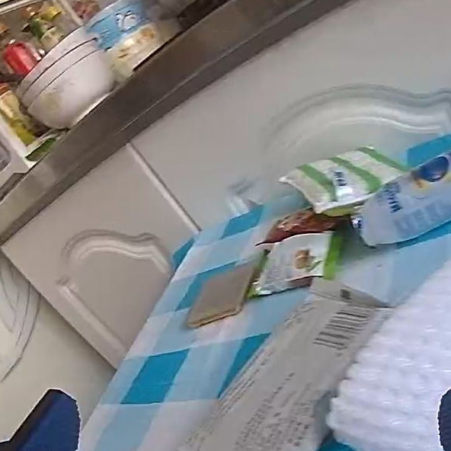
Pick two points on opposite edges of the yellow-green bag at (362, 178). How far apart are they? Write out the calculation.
True span ≈ 8.7 cm
Edges: (301, 196), (405, 166)
Apparent span = √((405 - 301)² + (196 - 166)²) = 108 px
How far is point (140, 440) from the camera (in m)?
0.315
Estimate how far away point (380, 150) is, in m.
0.442
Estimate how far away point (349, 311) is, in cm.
23.5
